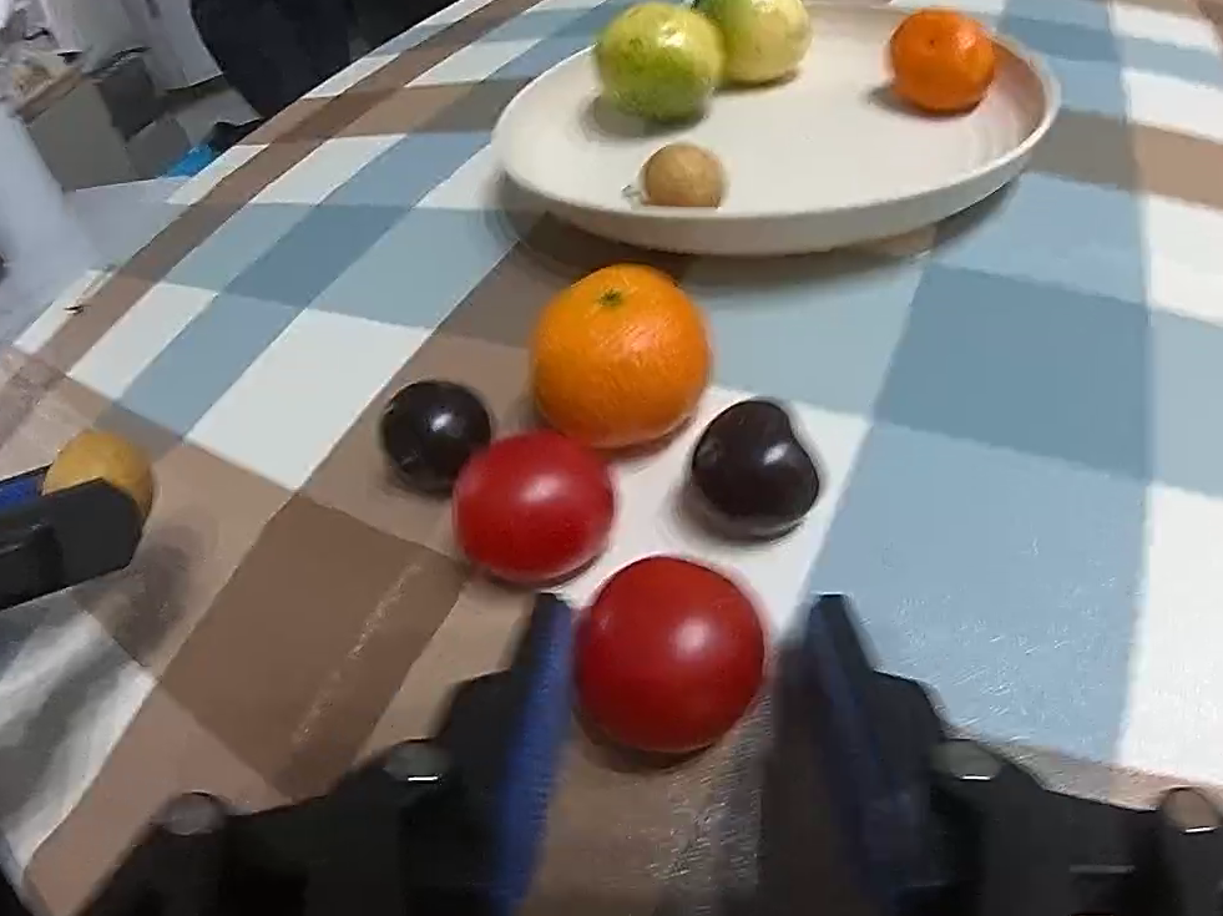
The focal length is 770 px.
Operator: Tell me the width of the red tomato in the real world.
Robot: Approx. 1.1 inches.
